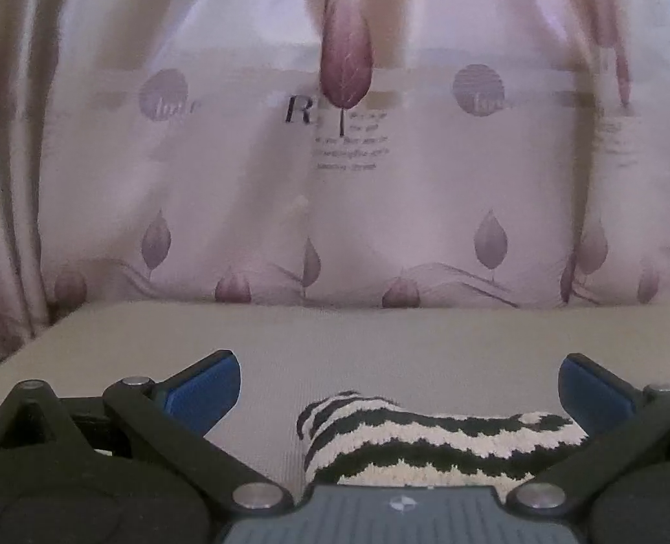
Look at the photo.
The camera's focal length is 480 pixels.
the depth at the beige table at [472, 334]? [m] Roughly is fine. It's about 0.64m away.
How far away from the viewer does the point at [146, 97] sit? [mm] I'd say 652mm.
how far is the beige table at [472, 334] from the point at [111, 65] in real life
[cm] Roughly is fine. ~64cm
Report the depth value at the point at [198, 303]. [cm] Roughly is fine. Somewhere near 75cm.
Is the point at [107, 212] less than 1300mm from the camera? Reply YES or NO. YES
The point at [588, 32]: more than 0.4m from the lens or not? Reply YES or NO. YES
